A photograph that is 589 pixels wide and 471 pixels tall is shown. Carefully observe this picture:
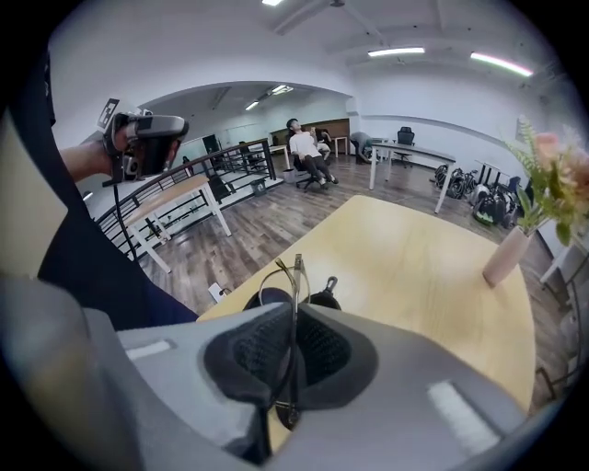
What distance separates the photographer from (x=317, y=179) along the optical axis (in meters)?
2.518

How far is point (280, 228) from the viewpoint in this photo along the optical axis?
172.3 cm

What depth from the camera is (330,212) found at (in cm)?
185.1

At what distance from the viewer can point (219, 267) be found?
1.351 meters

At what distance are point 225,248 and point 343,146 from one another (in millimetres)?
5641

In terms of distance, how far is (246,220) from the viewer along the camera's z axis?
6.619 feet

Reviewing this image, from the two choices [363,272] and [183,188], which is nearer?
[363,272]

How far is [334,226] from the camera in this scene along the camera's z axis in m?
0.386

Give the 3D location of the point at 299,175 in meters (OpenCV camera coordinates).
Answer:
(0.110, -1.439, 3.227)

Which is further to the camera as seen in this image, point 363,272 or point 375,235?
point 375,235

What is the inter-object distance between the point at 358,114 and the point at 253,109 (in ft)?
14.464

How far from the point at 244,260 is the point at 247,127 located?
6.421m

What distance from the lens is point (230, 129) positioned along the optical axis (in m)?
4.779

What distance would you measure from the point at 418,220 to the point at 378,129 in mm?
5376

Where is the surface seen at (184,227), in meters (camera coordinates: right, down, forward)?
(-1.989, -0.119, 2.116)

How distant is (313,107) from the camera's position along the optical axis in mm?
4496

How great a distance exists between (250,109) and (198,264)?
22.255 ft

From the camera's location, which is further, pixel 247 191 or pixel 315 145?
pixel 247 191

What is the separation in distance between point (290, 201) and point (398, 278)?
2183 mm

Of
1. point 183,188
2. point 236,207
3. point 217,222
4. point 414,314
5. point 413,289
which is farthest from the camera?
point 236,207

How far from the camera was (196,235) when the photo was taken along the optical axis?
193.8 centimetres

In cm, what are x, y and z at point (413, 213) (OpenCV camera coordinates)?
(38.9, -6.7, 37.3)

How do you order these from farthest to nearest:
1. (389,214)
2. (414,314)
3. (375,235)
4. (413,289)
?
(389,214)
(375,235)
(413,289)
(414,314)
